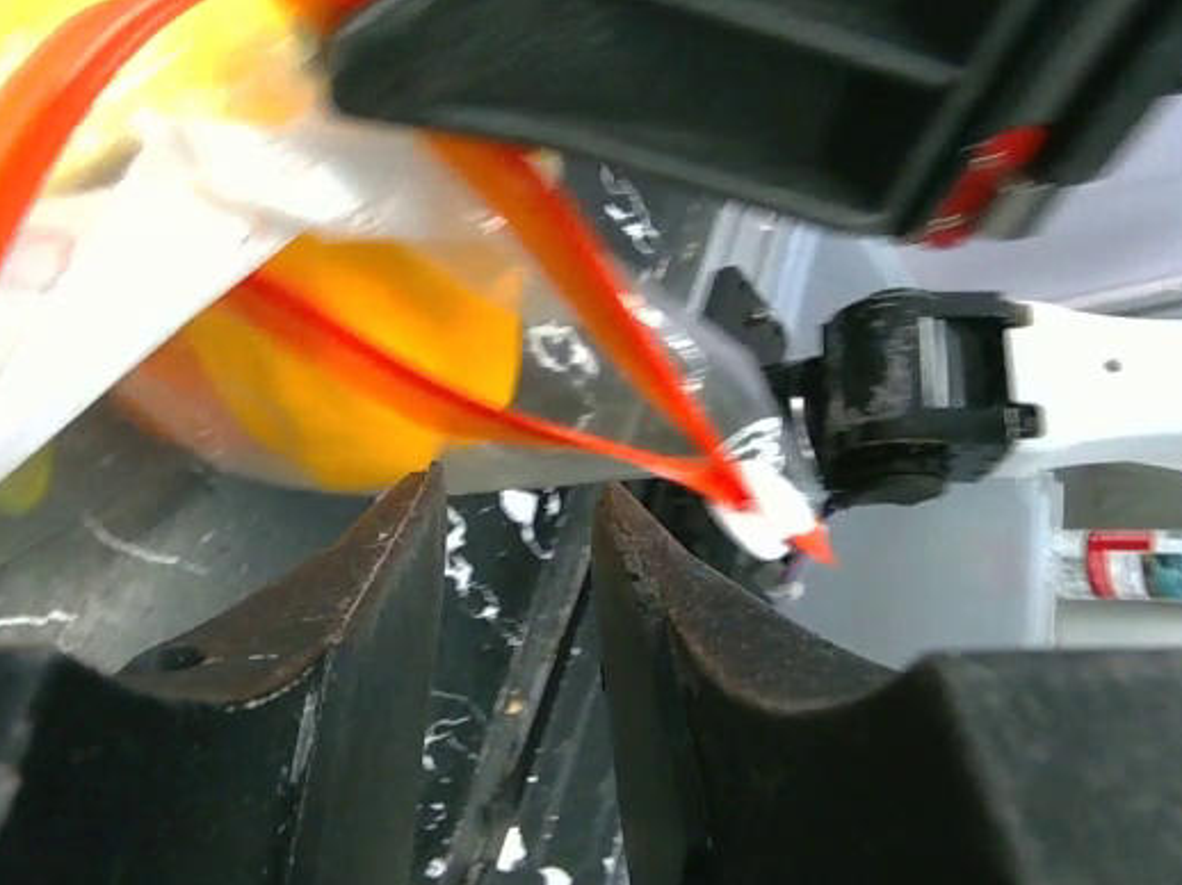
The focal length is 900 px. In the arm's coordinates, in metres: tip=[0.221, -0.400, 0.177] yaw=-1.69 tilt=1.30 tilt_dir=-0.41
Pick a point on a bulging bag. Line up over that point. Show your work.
Bulging bag: pixel (345, 272)
Going straight down, the gripper lands at: (128, 569)
Error right in the image ≈ -0.021 m (measured parallel to the ground, though from here the point appears right of the landing spot)
Error up in the image ≈ 0.042 m
Image right, in the arm's axes = (cos(yaw), sin(yaw)) = (cos(-1.69), sin(-1.69)) = (-0.119, -0.993)
Image up, in the arm's axes = (-sin(yaw), cos(yaw)) = (0.993, -0.119)
Move = error right × image right + error up × image up = -0.021 × (-0.119, -0.993) + 0.042 × (0.993, -0.119) = (0.044, 0.016) m
New position = tip + move = (0.221, -0.400) + (0.044, 0.016) = (0.265, -0.384) m
Length of the move = √(0.044² + 0.016²) = 0.047 m
Lined up before moving (within 0.02 m)? 0.047 ≥ 0.02, so no
